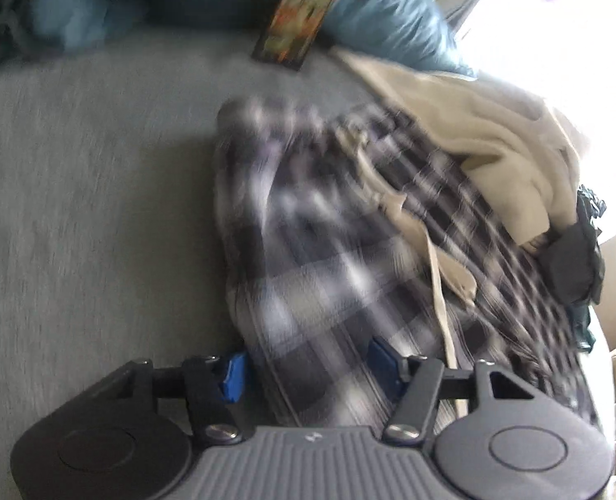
In this photo, does the spot at pixel column 270, row 181 lie less than 37 cm from the point the shot was taken from? Write 1 for yes and 0 for no.
1

The spot at pixel column 452, row 47 is how far from the camera?
58.2 cm

Is it the case that the spot at pixel column 139, row 352 lies farther from the camera than the spot at pixel column 312, row 59? Write 1 for yes and 0 for no.
0

What's the distance between the spot at pixel column 74, row 284 and the spot at pixel column 452, row 47?
84.1 cm

Determine the distance from the spot at pixel column 312, row 59 to the spot at pixel column 270, row 181.
31.0 cm

